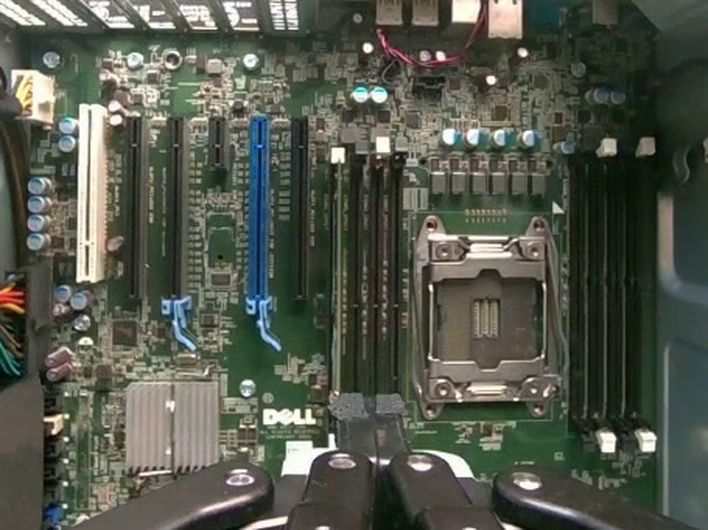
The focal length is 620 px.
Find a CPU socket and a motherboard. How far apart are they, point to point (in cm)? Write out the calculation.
CPU socket: pixel (486, 319), depth ≈ 31.5 cm
Motherboard: pixel (296, 229), depth ≈ 30.6 cm
Difference in the image plane ≈ 10.8 cm
Depth difference = 31.5 - 30.6 = 0.9 cm
Total distance = sqrt(difference in the image plane^2 + depth difference^2) = sqrt(10.8^2 + 0.9^2) = 10.8 cm
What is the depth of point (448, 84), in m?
0.319
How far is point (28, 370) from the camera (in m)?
0.282
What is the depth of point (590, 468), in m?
0.318
